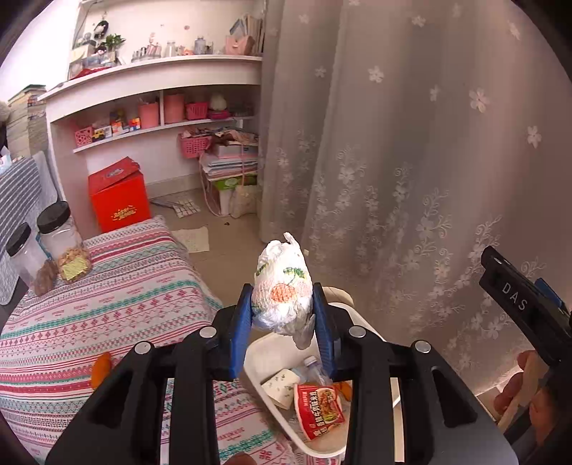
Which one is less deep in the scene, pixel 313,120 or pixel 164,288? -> Looks like pixel 164,288.
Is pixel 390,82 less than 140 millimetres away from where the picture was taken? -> No.
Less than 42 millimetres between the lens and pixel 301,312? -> No.
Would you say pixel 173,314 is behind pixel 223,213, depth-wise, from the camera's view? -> No.
